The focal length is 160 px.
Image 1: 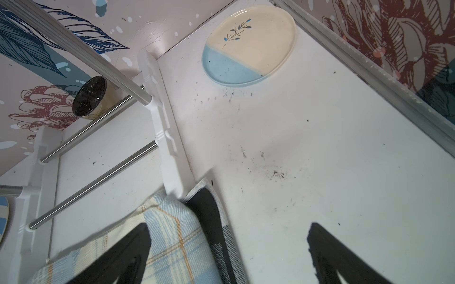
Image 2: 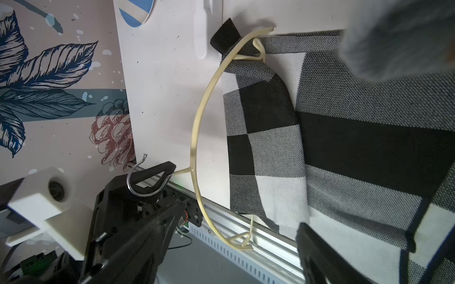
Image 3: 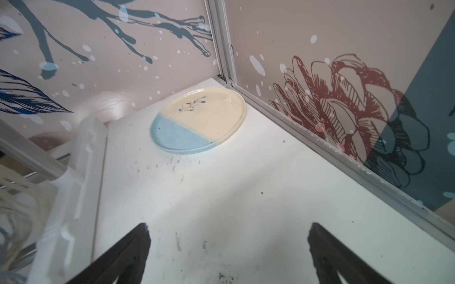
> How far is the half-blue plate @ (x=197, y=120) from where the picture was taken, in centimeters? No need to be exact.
34 centimeters
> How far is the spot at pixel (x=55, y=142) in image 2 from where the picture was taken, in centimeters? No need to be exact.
48 centimeters
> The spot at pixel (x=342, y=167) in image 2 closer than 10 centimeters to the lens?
No
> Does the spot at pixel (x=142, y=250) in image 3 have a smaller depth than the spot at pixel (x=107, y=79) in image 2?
Yes
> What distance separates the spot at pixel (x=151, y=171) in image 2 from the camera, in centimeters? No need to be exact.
21 centimeters
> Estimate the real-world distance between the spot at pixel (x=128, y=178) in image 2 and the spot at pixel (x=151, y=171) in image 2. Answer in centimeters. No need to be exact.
3 centimeters
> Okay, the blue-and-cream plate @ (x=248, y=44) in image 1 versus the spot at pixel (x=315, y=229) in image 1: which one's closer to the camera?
The spot at pixel (x=315, y=229) in image 1
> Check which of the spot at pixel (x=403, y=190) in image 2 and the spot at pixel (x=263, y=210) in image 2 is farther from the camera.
The spot at pixel (x=263, y=210) in image 2
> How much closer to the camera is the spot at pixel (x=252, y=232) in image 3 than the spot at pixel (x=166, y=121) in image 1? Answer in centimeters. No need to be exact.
14 centimeters
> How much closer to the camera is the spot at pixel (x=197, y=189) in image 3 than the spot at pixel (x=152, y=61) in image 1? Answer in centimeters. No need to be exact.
19 centimeters
